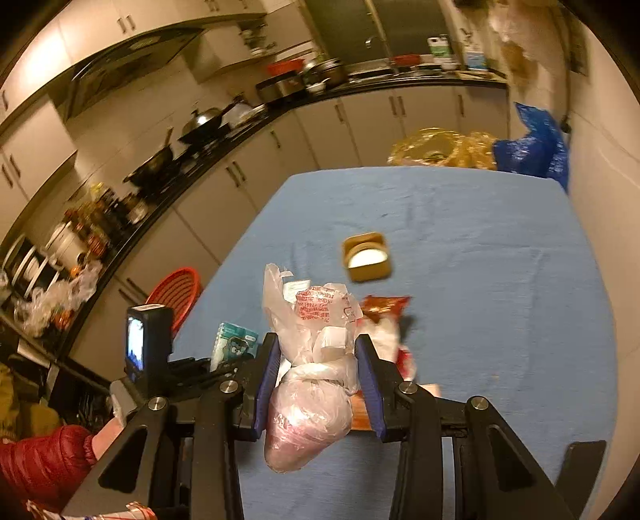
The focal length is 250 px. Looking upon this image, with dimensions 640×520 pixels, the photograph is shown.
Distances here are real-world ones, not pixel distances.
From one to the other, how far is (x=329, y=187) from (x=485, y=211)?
13.32 inches

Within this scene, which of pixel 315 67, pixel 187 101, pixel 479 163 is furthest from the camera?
pixel 315 67

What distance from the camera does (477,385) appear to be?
20.1cm

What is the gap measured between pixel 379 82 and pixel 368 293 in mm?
1489

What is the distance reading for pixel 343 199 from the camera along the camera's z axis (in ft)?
1.596

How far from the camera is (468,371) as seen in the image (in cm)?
21.5

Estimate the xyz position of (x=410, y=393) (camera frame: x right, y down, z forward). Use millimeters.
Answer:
(31, 38, 69)

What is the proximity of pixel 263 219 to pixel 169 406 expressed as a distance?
0.514 metres

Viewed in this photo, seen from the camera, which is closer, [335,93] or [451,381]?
[451,381]

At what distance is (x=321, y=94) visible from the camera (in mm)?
1331

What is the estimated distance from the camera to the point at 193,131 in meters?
1.102

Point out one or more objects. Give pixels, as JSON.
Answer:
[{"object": "knotted clear plastic bag", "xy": [310, 376]}]

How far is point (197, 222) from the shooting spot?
3.365 feet

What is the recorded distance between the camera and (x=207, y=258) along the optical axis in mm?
1107

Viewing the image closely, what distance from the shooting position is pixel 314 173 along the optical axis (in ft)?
1.990

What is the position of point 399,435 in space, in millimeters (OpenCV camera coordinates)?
(25, 48, 59)

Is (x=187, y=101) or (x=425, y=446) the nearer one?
(x=425, y=446)

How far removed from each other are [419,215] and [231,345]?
357mm
